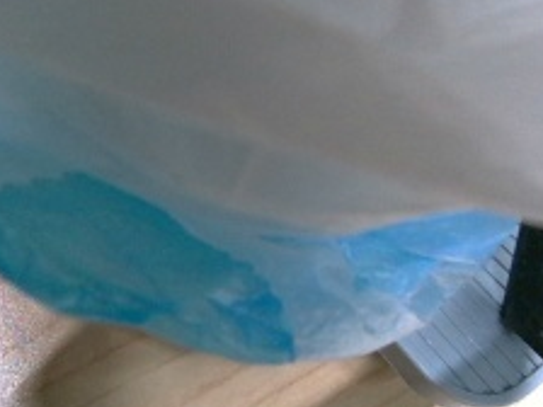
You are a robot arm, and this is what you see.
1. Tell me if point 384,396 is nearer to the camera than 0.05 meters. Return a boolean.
false
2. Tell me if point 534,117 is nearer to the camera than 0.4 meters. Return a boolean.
true
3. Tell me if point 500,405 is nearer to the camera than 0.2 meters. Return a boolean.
true
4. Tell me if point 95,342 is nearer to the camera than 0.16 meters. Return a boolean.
true
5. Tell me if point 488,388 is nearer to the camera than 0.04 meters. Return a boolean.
false
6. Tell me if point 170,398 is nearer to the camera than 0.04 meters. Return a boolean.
false
